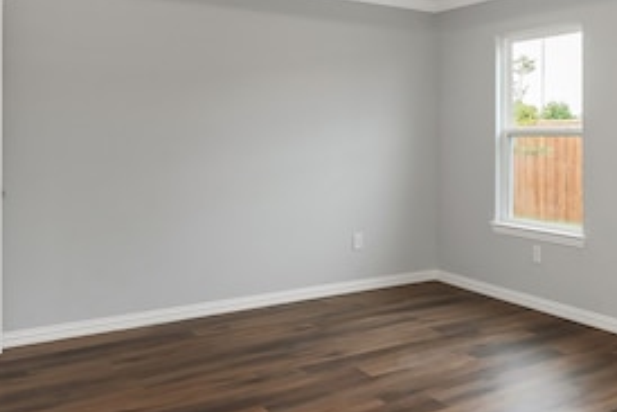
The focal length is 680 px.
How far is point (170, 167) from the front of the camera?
5063 mm

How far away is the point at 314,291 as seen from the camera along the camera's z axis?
5.61 meters

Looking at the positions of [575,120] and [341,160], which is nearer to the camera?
[575,120]

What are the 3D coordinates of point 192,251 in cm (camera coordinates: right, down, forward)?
(-78, 31, 518)

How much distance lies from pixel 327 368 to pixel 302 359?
0.23 m

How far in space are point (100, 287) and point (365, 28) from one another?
2.82 meters

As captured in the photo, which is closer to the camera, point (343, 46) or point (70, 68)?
point (70, 68)

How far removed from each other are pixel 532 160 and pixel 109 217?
10.0 ft

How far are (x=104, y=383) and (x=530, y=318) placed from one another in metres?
2.76

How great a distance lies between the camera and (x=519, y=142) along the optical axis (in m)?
5.27

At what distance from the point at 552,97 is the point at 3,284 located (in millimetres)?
3850

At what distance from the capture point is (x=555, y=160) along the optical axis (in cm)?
488

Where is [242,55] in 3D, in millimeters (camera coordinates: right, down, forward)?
(-453, -1122, 5238)

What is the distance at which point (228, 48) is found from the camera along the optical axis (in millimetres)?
5192

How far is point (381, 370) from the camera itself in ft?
12.7

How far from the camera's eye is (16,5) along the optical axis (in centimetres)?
461

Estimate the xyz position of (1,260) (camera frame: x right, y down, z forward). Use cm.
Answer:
(-174, 31, 449)

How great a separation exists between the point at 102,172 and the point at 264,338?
60.7 inches

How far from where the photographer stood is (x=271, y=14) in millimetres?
5320

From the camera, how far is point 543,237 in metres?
4.90

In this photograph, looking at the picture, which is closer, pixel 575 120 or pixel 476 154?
pixel 575 120
